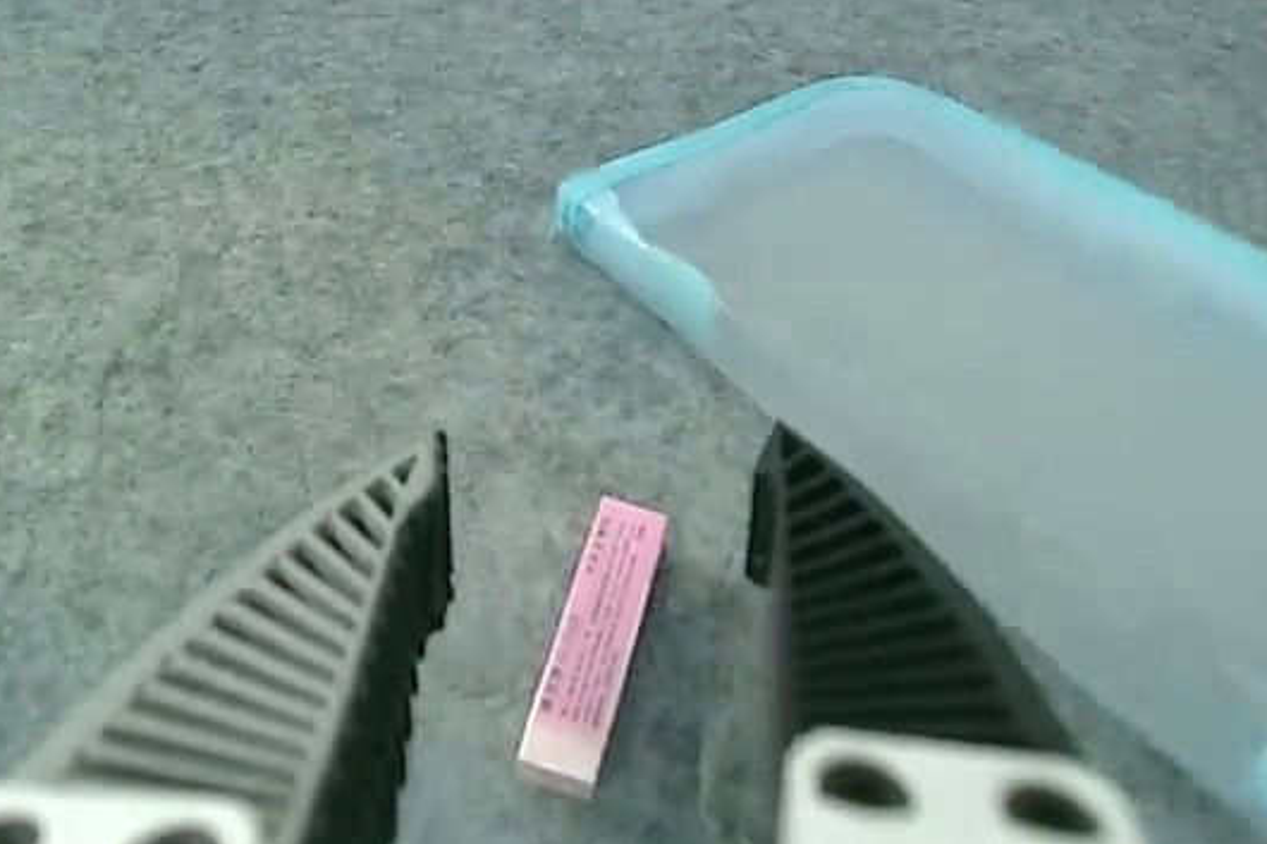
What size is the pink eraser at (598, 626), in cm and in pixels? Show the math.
Actual span ≈ 5.5 cm
Edge pixels: (550, 787), (635, 506)
Span in pixels = sqrt((635 - 550)^2 + (787 - 506)^2) = 294 px
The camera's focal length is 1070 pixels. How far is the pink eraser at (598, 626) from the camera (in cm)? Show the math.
Depth = focal length * actual span / span in pixels = 1070 * 5.5 / 294 = 20.0 cm
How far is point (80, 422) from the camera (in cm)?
25.5
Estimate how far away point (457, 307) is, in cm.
27.3
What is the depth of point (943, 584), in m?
0.098
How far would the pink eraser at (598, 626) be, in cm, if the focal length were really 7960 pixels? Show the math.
Depth = focal length * actual span / span in pixels = 7960 * 5.5 / 294 = 148.9 cm
